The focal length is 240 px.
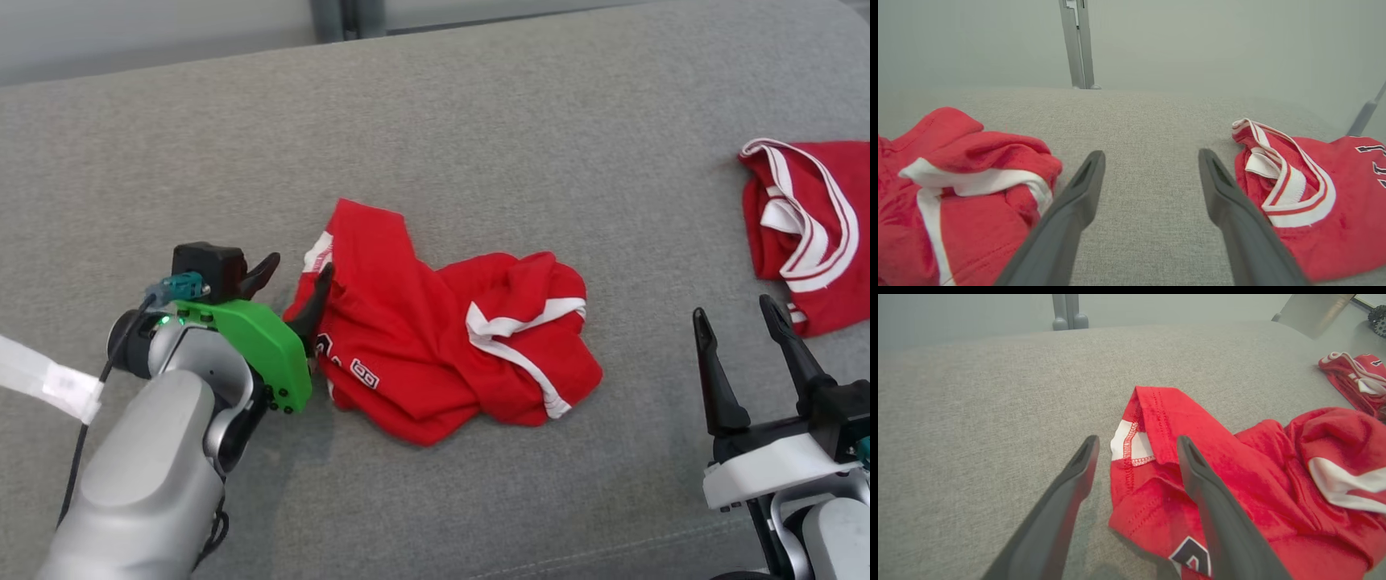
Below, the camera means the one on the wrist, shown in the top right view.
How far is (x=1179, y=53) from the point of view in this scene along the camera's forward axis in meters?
0.700

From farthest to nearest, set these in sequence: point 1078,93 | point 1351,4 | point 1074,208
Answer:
1. point 1351,4
2. point 1078,93
3. point 1074,208

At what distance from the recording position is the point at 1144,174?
24.9 centimetres

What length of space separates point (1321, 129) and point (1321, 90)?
1.725 feet

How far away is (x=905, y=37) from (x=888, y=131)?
0.617 meters

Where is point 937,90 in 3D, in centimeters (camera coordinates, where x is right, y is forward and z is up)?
(-35.1, 42.5, 9.4)

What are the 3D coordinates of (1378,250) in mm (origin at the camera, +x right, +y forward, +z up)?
(190, 165, -83)

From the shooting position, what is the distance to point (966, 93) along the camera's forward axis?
1.358 feet

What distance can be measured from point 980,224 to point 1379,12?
988mm

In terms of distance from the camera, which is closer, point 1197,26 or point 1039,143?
point 1039,143

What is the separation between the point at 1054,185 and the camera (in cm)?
19.4

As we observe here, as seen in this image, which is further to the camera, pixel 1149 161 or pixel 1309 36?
pixel 1309 36

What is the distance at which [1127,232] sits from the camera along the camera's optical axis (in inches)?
7.79

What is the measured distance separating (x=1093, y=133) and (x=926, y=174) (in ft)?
0.587

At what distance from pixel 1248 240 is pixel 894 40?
41.64 inches

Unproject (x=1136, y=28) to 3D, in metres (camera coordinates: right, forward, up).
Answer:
(0.012, 0.669, 0.330)

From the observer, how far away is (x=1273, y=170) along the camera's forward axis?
0.715 feet

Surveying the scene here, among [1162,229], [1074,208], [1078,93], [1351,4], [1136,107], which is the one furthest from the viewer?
[1351,4]

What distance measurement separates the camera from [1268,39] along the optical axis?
2.141 ft

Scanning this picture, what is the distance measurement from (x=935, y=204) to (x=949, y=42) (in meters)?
0.767

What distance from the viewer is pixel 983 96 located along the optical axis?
0.399 metres

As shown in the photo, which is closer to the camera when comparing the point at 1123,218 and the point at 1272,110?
the point at 1123,218

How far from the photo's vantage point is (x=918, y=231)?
14.9 centimetres
